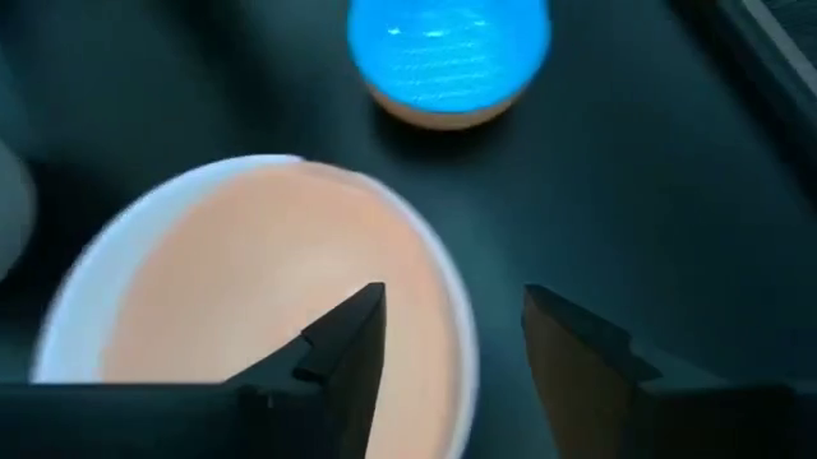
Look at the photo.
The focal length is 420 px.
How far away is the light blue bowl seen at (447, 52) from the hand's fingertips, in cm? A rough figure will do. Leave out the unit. 19
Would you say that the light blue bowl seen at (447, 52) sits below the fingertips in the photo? no
